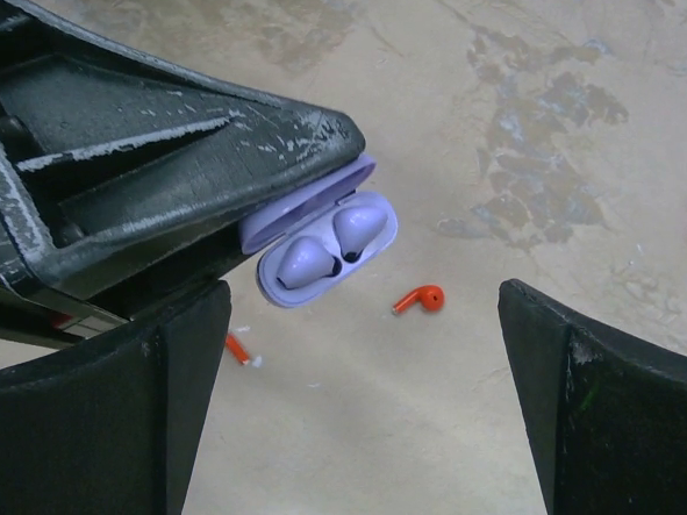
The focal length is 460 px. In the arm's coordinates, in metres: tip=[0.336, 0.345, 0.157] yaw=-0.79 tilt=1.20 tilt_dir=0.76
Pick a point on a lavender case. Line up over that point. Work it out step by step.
Lavender case: pixel (334, 227)
Going straight down, the gripper lands at: (357, 335)
Offset right in the picture ≈ -0.009 m
Offset up in the picture ≈ 0.017 m
Picture right, in the arm's axes = (cos(yaw), sin(yaw)) = (cos(-0.79), sin(-0.79)) = (0.704, -0.710)
Picture up, in the arm's axes = (-sin(yaw), cos(yaw)) = (0.710, 0.704)
Move = offset right × picture right + offset up × picture up = -0.009 × (0.704, -0.710) + 0.017 × (0.710, 0.704) = (0.006, 0.018) m
New position = tip + move = (0.336, 0.345) + (0.006, 0.018) = (0.342, 0.363) m
Distance to move = √(0.006² + 0.018²) = 0.019 m
Lined up before moving (within 0.02 m)? 0.019 < 0.02, so yes
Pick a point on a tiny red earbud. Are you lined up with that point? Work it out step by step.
Tiny red earbud: pixel (430, 294)
Going straight down, the gripper lands at: (357, 335)
Offset right in the picture ≈ 0.044 m
Offset up in the picture ≈ 0.024 m
Picture right, in the arm's axes = (cos(yaw), sin(yaw)) = (cos(-0.79), sin(-0.79)) = (0.704, -0.710)
Picture up, in the arm's axes = (-sin(yaw), cos(yaw)) = (0.710, 0.704)
Move = offset right × picture right + offset up × picture up = 0.044 × (0.704, -0.710) + 0.024 × (0.710, 0.704) = (0.048, -0.014) m
New position = tip + move = (0.336, 0.345) + (0.048, -0.014) = (0.384, 0.331) m
Distance to move = √(0.048² + (-0.014)²) = 0.050 m
Lined up (within 0.02 m)? 0.050 ≥ 0.02, so no
